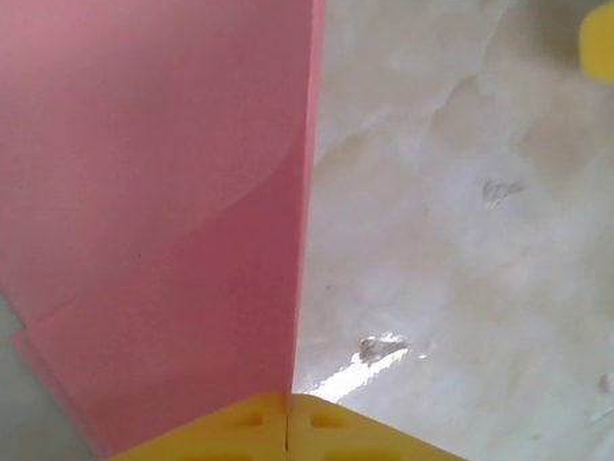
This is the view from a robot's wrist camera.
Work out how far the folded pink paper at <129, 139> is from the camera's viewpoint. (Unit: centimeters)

10.6

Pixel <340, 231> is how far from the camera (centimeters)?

12.6

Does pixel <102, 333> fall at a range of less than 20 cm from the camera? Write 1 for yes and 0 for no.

1

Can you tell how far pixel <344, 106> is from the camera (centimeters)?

12.5

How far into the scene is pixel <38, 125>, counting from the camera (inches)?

3.9

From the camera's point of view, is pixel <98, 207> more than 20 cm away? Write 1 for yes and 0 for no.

0

